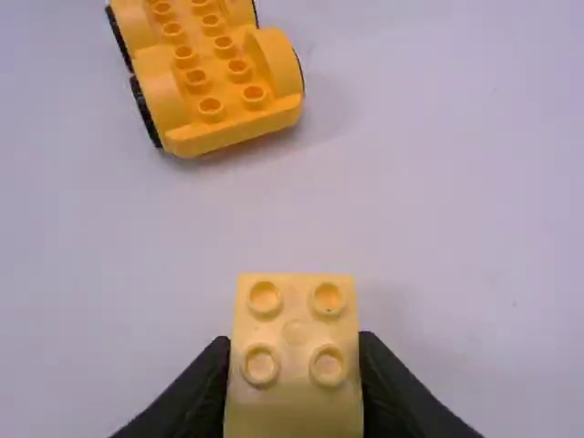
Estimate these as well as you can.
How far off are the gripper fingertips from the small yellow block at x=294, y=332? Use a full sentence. Measured at the fingertips, my distance to the small yellow block at x=294, y=332 is 0.4 inches.
